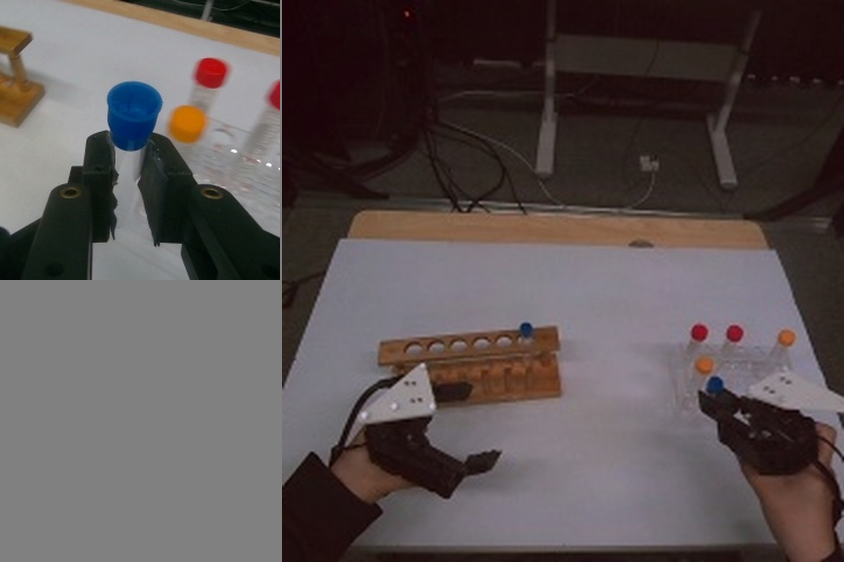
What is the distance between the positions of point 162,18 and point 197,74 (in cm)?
39.2

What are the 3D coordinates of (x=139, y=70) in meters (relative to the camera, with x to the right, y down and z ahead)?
(-0.002, -0.100, 0.370)

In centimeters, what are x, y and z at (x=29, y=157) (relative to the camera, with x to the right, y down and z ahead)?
(-11.9, 2.0, 25.9)

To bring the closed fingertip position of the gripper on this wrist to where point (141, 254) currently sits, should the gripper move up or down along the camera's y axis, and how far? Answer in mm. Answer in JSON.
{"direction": "down", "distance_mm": 88}

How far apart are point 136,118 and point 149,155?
2.4cm

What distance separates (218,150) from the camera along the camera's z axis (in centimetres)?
20.4

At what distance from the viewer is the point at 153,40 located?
1.389 feet

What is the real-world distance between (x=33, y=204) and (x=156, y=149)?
0.184 m

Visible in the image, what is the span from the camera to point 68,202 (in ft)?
0.211

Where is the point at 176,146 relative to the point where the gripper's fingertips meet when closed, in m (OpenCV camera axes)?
(0.030, -0.005, 0.043)

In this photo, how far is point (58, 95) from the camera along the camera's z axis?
32.3 centimetres

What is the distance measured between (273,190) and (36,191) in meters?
0.200

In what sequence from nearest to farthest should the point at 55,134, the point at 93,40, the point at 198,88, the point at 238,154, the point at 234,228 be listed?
the point at 234,228, the point at 198,88, the point at 238,154, the point at 55,134, the point at 93,40

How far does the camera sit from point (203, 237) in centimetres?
6.4

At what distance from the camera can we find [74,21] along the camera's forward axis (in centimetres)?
44.3

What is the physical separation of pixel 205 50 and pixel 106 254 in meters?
0.338

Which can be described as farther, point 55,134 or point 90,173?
point 55,134

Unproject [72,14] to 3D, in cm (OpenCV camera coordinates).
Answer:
(-12.5, -23.5, 45.8)

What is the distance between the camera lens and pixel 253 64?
401mm

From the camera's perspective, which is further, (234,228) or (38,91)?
(38,91)

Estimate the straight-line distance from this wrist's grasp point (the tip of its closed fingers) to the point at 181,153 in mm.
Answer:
56

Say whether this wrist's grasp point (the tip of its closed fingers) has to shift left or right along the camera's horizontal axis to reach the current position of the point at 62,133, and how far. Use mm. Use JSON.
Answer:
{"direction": "left", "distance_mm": 81}

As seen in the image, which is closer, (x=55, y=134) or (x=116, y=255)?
(x=116, y=255)

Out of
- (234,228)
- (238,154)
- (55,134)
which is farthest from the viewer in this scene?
(55,134)

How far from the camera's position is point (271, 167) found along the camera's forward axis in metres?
0.203

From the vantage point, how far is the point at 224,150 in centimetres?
20.4
